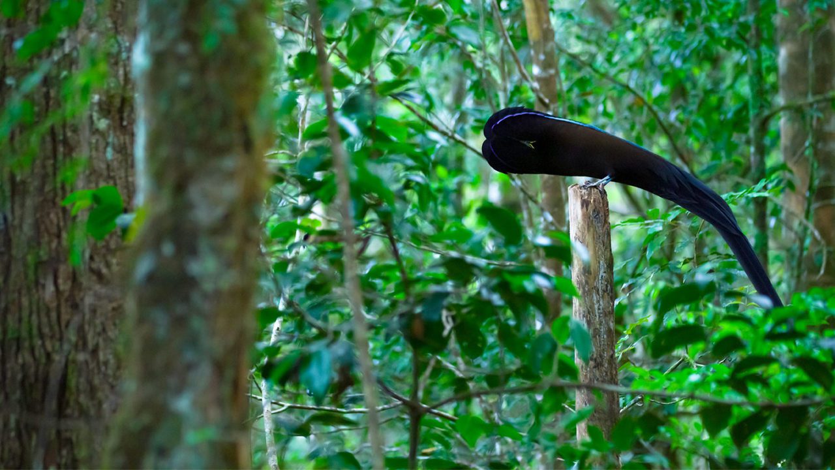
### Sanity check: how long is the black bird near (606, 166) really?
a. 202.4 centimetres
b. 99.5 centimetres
b.

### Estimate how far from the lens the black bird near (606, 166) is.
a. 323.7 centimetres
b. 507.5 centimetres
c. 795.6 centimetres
a.

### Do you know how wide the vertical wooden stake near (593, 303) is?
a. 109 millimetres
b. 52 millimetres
a.

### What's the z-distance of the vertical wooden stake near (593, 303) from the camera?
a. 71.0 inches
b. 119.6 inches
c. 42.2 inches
b.

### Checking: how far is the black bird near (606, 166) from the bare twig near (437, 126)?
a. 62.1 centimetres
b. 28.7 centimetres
a.

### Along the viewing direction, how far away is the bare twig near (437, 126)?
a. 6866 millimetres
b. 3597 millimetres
b.

